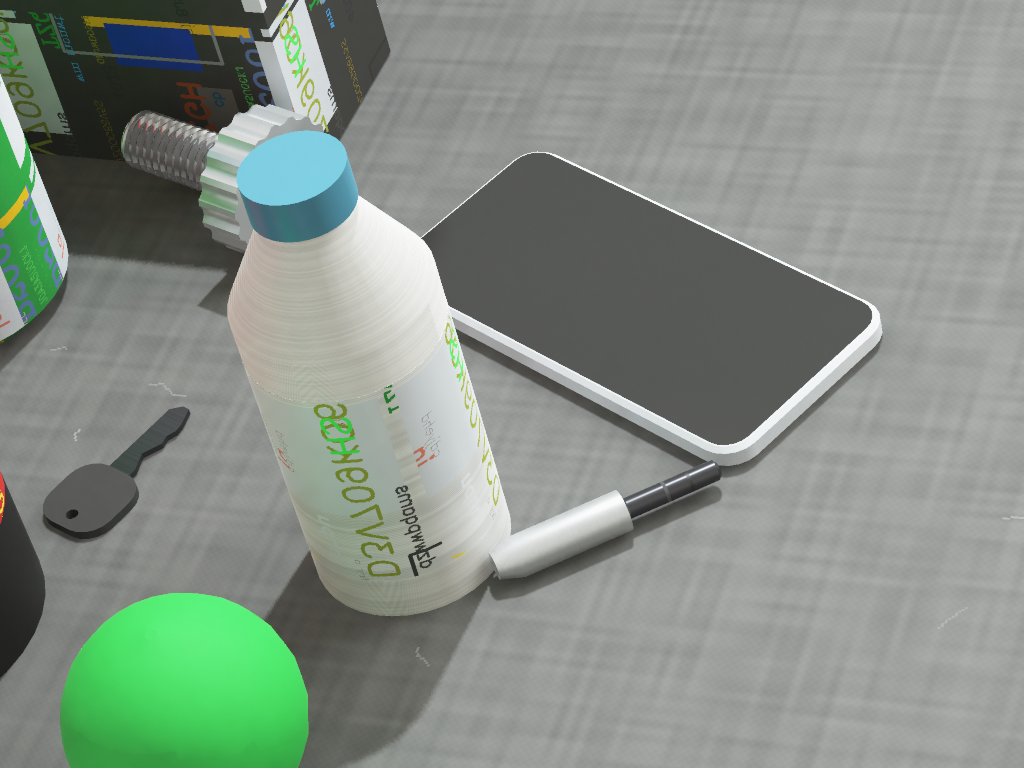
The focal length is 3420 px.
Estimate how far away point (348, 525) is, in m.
0.953
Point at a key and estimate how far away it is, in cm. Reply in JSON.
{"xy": [107, 484], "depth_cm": 103.8}
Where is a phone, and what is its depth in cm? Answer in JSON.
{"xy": [645, 307], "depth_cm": 103.8}
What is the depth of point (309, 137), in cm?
90.8
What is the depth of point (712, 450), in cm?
98.9
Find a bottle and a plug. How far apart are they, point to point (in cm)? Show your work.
Bottle: at (362, 386), depth ≈ 91.6 cm
Plug: at (591, 524), depth ≈ 97.2 cm
Difference in the image plane ≈ 7.4 cm
Depth difference = 97.2 − 91.6 = 5.6 cm
Straight-line distance = √(difference in the image plane² + depth difference²) = √(7.4² + 5.6²) = 9.3 cm
